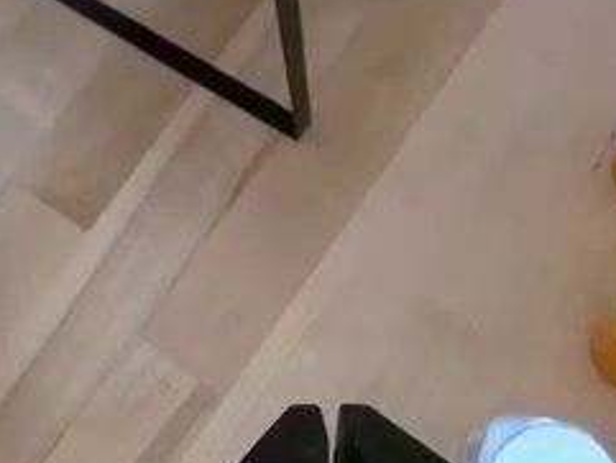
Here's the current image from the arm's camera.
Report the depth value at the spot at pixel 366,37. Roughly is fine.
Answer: I'd say 39 cm.
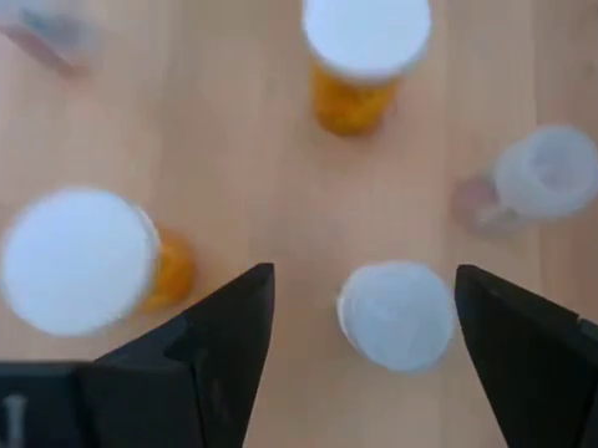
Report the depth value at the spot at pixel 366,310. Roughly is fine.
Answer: I'd say 12 cm.
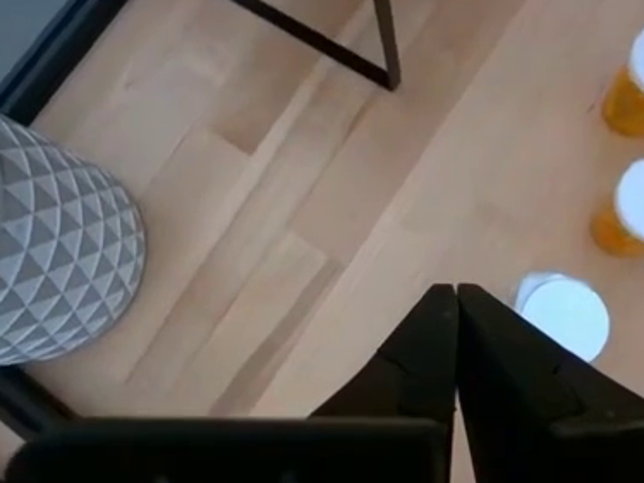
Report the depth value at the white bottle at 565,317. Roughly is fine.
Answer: I'd say 23 cm.
